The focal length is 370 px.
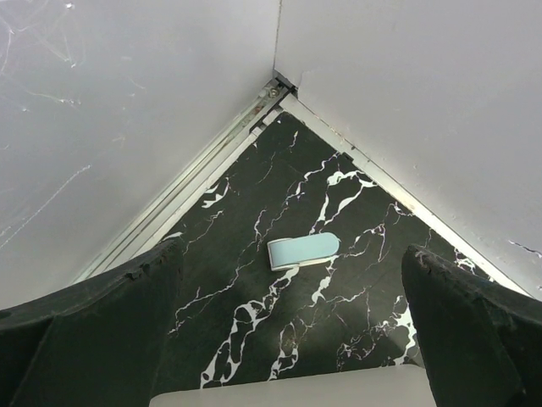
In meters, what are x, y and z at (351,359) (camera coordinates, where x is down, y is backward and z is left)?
(0.148, -0.342, -0.077)

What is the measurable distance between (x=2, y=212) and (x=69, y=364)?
0.623 feet

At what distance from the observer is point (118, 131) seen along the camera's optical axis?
0.865ft

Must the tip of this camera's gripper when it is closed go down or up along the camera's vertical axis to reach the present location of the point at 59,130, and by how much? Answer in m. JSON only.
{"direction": "up", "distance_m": 0.061}

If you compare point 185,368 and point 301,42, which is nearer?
point 185,368

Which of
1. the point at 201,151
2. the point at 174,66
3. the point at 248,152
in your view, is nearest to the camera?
the point at 174,66

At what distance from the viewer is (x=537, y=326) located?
0.225 feet

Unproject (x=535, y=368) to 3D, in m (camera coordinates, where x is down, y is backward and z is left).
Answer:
(0.033, -0.069, -0.053)

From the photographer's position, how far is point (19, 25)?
15.5 centimetres

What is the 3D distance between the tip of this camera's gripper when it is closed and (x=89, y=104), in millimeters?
155

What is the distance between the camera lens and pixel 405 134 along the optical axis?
344mm

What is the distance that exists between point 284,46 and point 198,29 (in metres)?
0.141

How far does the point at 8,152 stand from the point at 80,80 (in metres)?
0.051

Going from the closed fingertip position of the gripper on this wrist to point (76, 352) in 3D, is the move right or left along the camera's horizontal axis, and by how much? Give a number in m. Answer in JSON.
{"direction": "left", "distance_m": 0.047}

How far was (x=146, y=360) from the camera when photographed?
112 millimetres

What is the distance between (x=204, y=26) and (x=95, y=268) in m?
0.258

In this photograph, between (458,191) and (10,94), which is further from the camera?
(458,191)

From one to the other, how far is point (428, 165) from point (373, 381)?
213 millimetres

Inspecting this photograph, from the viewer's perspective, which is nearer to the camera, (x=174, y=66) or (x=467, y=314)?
(x=467, y=314)

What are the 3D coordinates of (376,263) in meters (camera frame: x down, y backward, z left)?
(0.061, -0.368, -0.109)

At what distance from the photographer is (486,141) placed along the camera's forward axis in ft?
0.927

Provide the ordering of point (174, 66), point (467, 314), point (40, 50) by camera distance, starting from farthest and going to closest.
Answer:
point (174, 66) > point (40, 50) > point (467, 314)

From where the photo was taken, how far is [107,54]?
205 mm

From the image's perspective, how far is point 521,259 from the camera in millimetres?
357

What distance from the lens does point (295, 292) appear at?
35.6 centimetres

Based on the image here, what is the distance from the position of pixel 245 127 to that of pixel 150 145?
0.443 ft

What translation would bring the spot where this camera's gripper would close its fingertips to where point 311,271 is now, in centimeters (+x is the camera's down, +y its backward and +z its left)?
(4.9, -21.3, -3.2)
